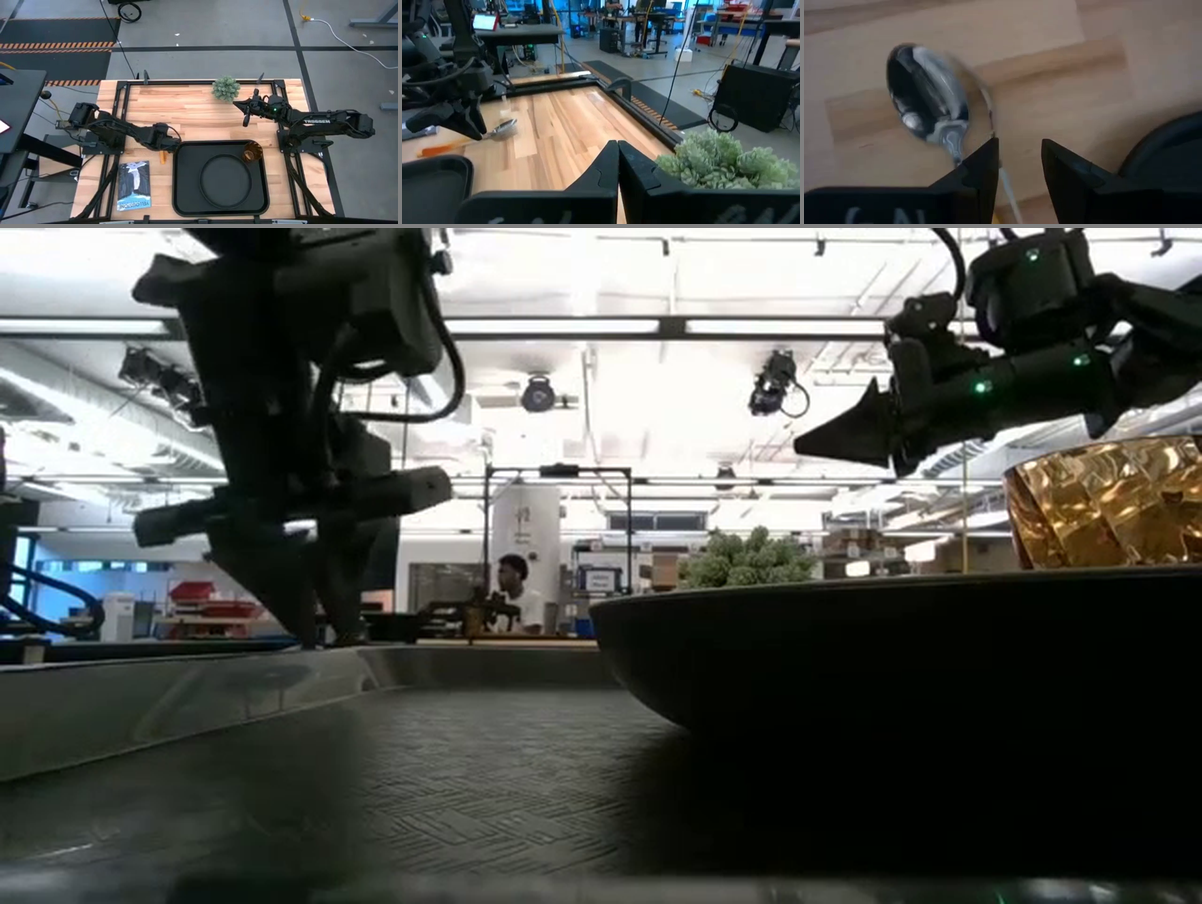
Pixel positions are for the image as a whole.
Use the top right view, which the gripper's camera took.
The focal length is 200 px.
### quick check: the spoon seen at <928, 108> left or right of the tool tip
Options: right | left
left

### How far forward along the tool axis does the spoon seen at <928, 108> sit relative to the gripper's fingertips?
1.5 cm

